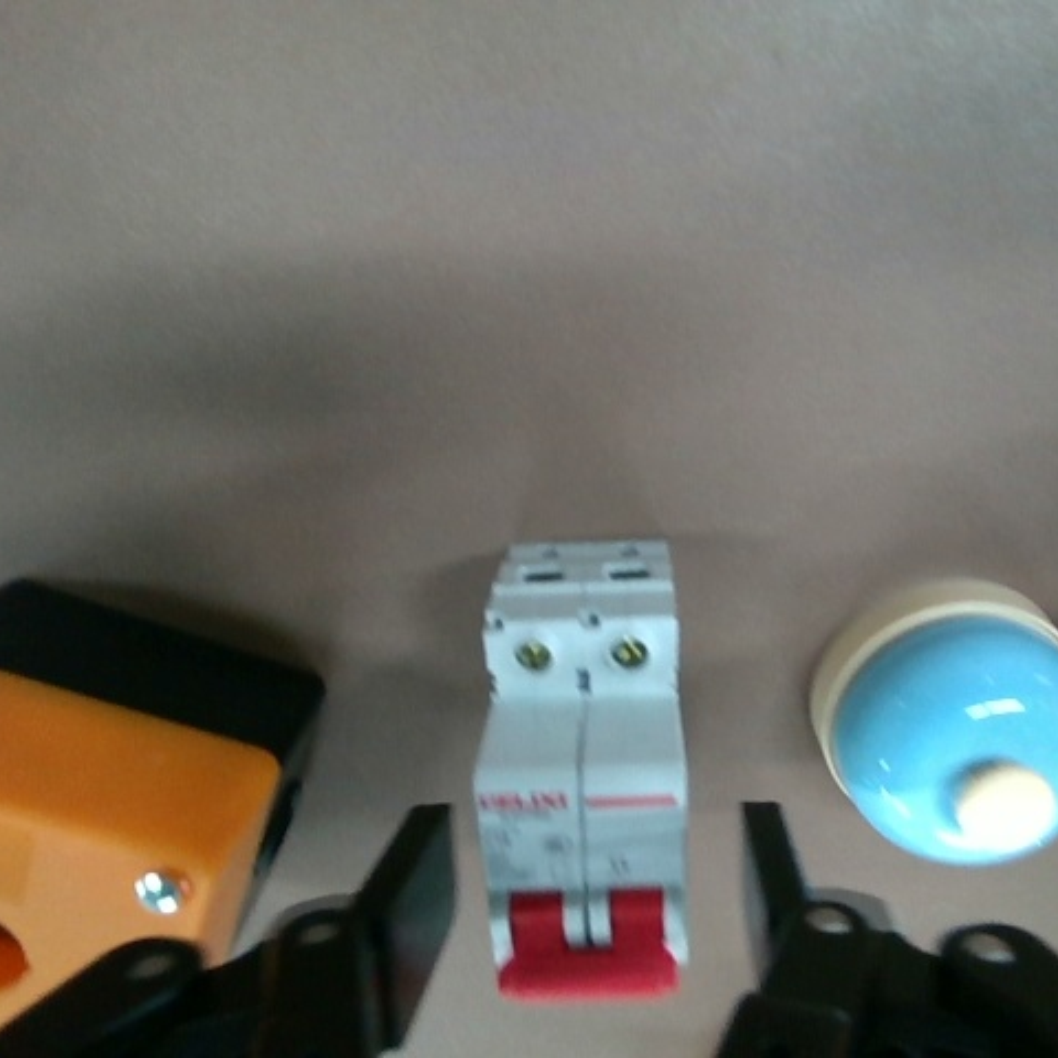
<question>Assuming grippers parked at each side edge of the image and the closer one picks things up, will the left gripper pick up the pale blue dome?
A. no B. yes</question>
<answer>A</answer>
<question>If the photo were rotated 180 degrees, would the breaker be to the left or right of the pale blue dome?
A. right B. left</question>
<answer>A</answer>
